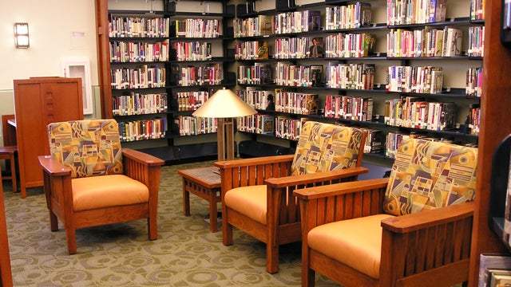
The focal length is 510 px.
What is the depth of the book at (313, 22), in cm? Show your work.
Opposite edges: (313, 10), (313, 30)
Physical size ≈ 24.5 cm
Size in pixels = 30 - 10 = 20 px
Distance = focal length × physical size / size in pixels = 510 × 24.5 / 20 = 624.8 cm
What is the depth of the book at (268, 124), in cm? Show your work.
Opposite edges: (266, 115), (266, 134)
Physical size ≈ 26.8 cm
Size in pixels = 134 - 115 = 19 px
Distance = focal length × physical size / size in pixels = 510 × 26.8 / 19 = 719.4 cm
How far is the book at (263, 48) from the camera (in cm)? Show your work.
Opposite edges: (263, 40), (263, 59)
Physical size ≈ 26.1 cm
Size in pixels = 59 - 40 = 19 px
Distance = focal length × physical size / size in pixels = 510 × 26.1 / 19 = 700.6 cm
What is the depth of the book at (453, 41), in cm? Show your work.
Opposite edges: (453, 28), (452, 56)
Physical size ≈ 25.9 cm
Size in pixels = √((453 - 452)² + (56 - 28)²) = 28 px
Distance = focal length × physical size / size in pixels = 510 × 25.9 / 28 = 471.8 cm
